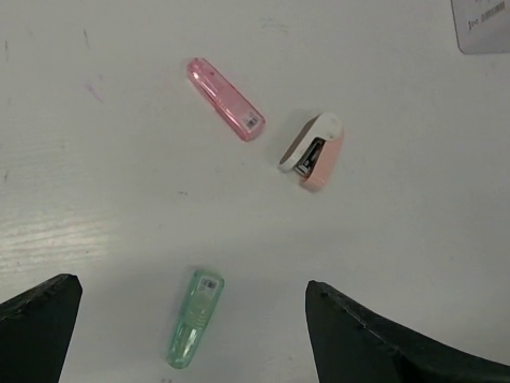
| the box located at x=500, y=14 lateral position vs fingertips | 27.8cm to the right |
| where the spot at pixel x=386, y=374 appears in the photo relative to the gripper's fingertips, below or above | below |
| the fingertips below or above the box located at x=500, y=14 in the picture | below |
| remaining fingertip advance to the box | 33.1cm |
